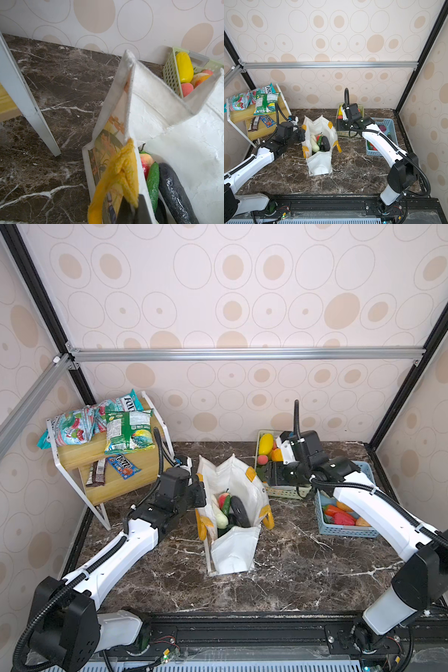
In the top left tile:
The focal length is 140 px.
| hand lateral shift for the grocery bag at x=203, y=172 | 114 millimeters to the right |
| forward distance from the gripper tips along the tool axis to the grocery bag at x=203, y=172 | 100 millimeters |
